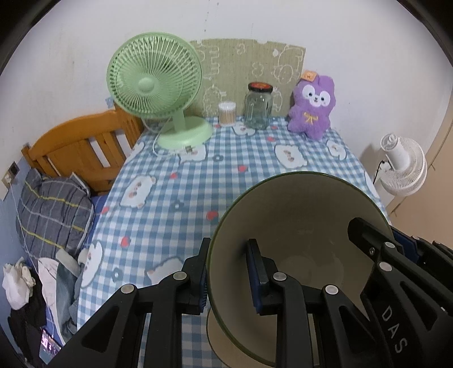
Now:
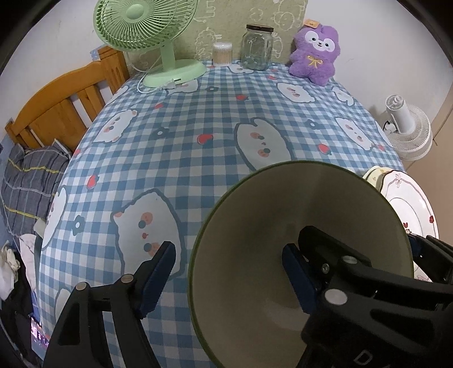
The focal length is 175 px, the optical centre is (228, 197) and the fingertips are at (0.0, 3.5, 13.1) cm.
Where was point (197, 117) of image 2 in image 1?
[205, 192]
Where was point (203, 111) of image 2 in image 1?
[211, 185]
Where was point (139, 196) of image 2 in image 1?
[165, 259]
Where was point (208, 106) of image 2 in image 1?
[215, 180]
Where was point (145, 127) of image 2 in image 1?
[164, 198]
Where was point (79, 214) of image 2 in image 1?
[117, 267]
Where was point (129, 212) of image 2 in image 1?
[159, 271]
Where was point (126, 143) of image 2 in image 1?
[150, 211]
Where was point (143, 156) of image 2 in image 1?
[165, 227]
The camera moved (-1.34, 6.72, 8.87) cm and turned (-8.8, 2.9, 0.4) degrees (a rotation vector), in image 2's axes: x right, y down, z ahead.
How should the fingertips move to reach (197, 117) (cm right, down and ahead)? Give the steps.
Same point in image 1: (205, 192)
Lens distortion: too large to triangulate
Depth ≈ 26.3 cm
Right of the camera ≈ -5.2 cm
Down from the camera ≈ -13.3 cm
Offset = (right, down, depth) − fingertips = (-5.2, -13.3, 26.3) − (0.0, 3.5, 13.1) = (-5.2, -16.8, 13.2) cm
Between the fingers? no
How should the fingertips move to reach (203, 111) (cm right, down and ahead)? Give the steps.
Same point in image 1: (211, 185)
Lens distortion: too large to triangulate
Depth ≈ 27.2 cm
Right of the camera ≈ -4.3 cm
Down from the camera ≈ -14.9 cm
Offset = (right, down, depth) − fingertips = (-4.3, -14.9, 27.2) − (0.0, 3.5, 13.1) = (-4.3, -18.4, 14.1) cm
Between the fingers? no
